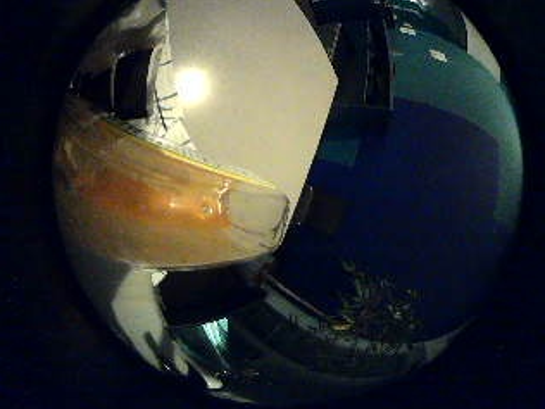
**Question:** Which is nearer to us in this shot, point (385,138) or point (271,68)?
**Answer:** Point (271,68)

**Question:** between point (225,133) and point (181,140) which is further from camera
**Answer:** Point (225,133)

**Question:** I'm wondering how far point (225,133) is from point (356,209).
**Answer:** 140.3 centimetres

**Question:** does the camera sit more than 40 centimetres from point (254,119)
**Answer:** No

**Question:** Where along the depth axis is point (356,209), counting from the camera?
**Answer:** 122.5 centimetres

